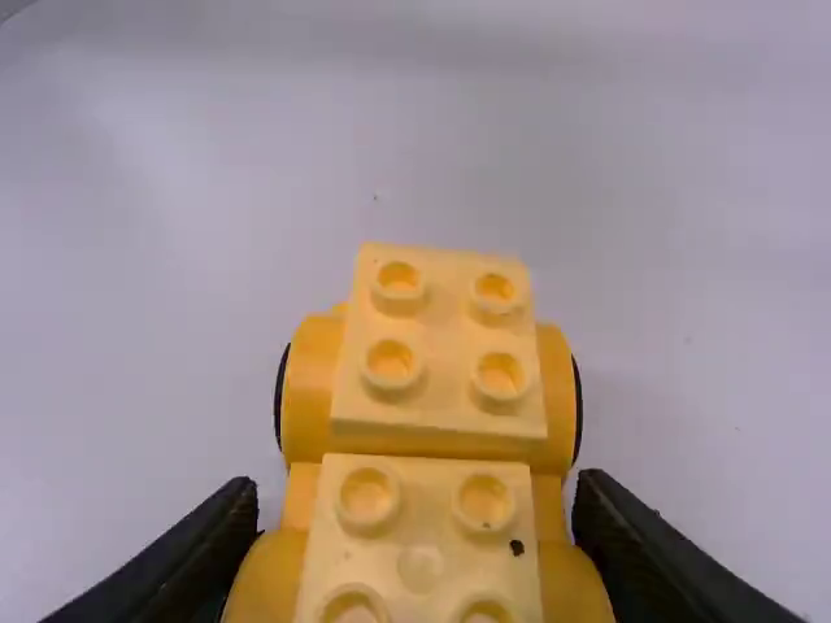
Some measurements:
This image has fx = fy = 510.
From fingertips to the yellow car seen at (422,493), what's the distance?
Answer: 0.9 inches
